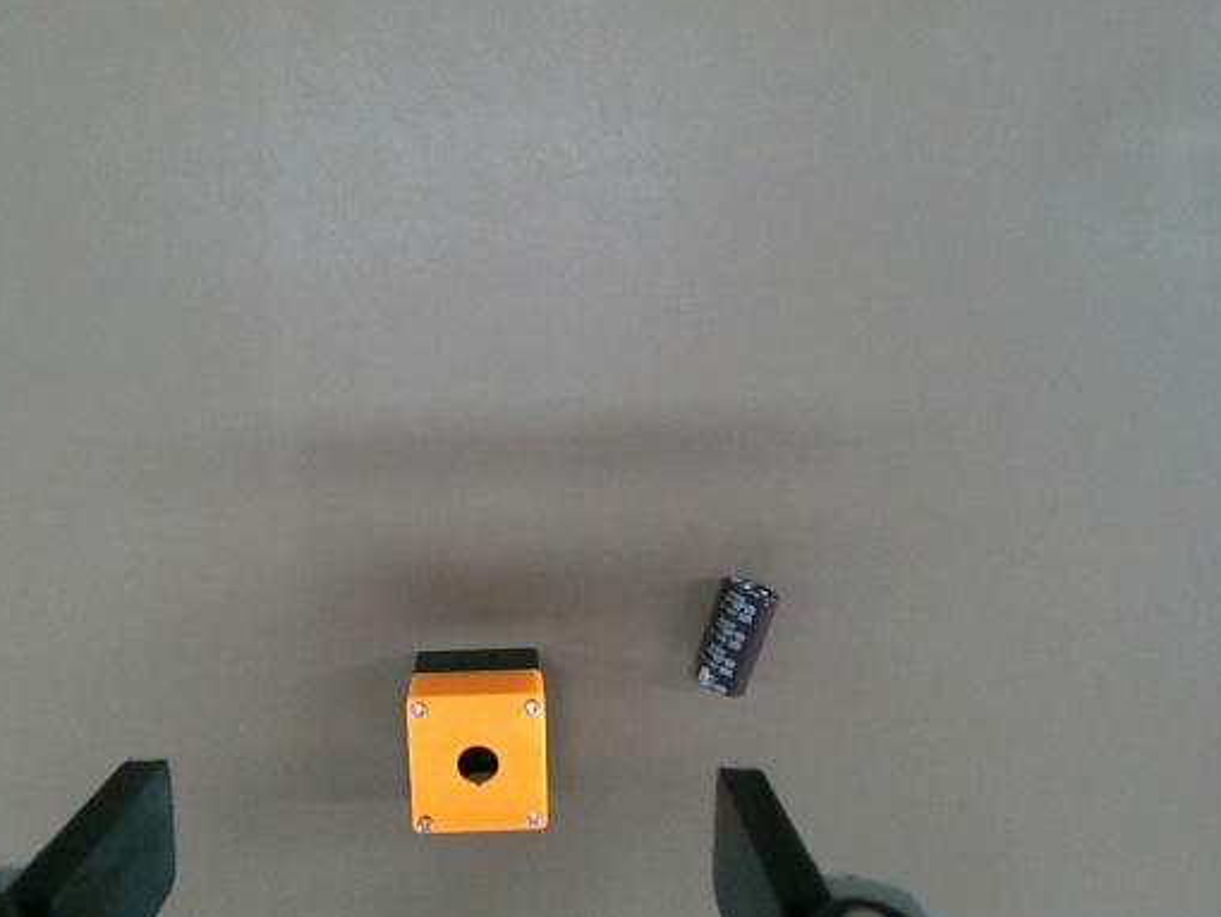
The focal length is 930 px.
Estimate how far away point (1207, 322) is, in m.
0.510
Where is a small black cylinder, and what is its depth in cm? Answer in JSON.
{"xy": [736, 635], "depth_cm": 51.2}
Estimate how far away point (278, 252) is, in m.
0.492
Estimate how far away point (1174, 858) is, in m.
0.574
